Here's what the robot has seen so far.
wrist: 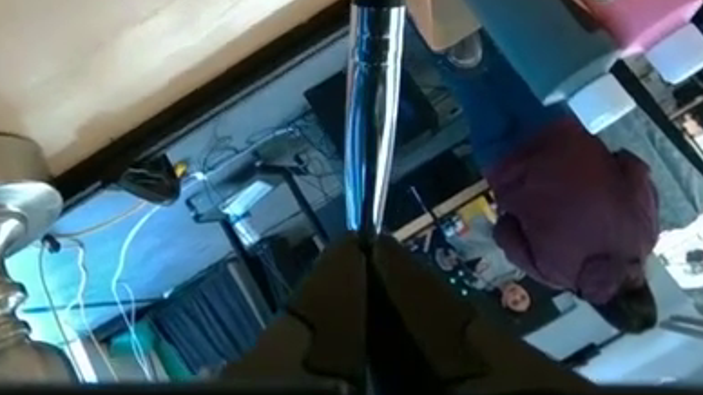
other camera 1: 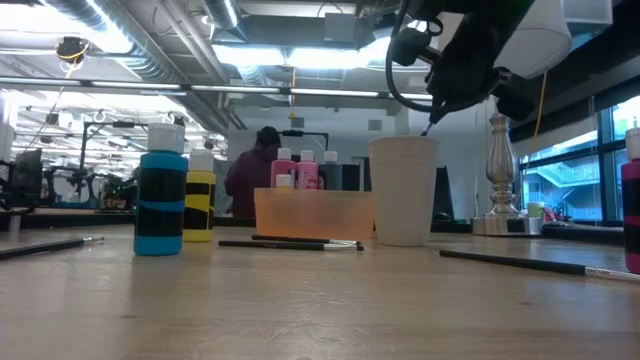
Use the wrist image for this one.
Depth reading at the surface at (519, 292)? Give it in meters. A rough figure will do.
3.5 m
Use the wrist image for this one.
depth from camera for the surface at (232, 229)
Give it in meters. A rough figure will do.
3.6 m
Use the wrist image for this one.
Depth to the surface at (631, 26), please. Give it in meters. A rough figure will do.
0.3 m
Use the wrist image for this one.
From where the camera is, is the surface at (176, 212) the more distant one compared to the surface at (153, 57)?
Yes
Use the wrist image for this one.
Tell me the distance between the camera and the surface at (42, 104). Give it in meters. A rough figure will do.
0.3 m
